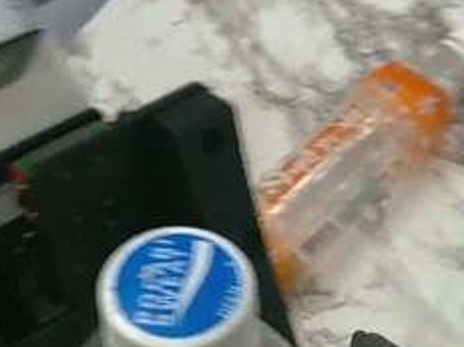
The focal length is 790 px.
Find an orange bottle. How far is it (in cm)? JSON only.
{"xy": [344, 175], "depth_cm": 49.7}
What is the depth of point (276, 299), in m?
0.23
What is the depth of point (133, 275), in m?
0.15
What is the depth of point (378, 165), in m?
0.50
